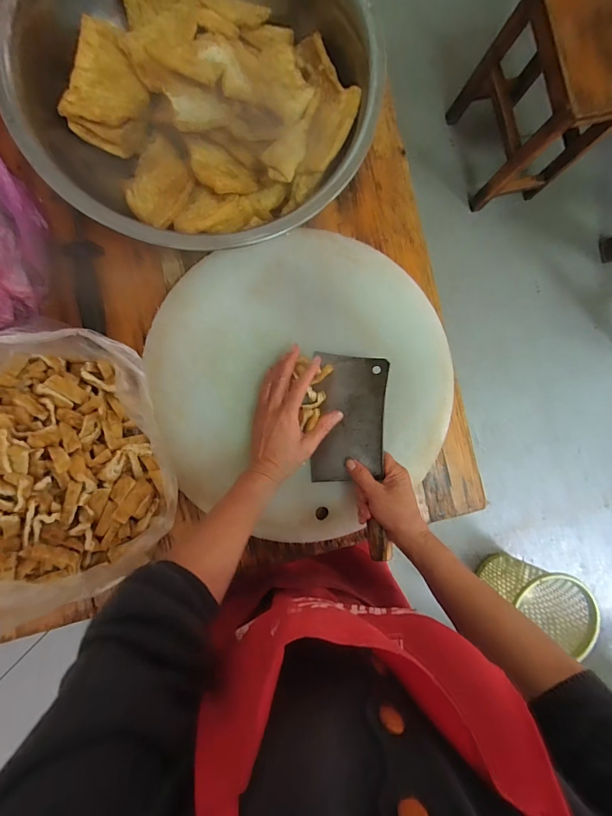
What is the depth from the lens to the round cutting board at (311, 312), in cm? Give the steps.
Edge pixels: (297, 230), (297, 542)
Actual size across the view ~ 42.5 cm
Size in pixels = 542 - 230 = 312 px
Focal length ~ 370 px
Distance from the camera = focal length * actual size / size in pixels = 370 * 42.5 / 312 = 50.4 cm
